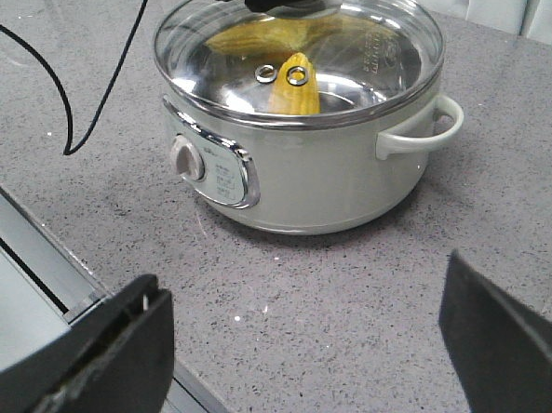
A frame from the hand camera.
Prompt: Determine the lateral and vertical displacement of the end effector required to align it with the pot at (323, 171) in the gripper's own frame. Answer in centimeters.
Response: right: 1.6; down: 4.2

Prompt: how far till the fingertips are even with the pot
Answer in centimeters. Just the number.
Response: 22.0

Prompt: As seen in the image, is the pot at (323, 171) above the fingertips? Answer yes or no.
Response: Yes.

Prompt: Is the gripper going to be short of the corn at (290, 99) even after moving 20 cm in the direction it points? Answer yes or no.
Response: Yes.

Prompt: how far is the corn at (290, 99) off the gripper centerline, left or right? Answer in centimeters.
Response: left: 0.8

